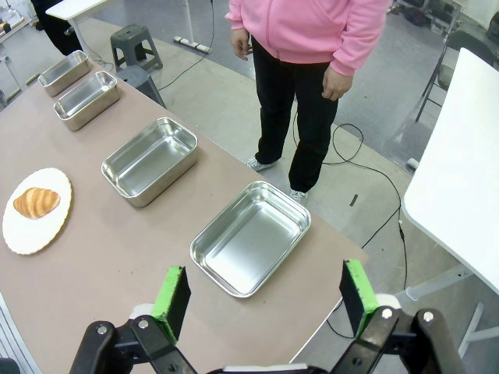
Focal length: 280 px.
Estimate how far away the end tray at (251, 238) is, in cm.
47.0
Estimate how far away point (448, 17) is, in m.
2.481
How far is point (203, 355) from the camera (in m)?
0.386
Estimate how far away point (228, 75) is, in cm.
215.2
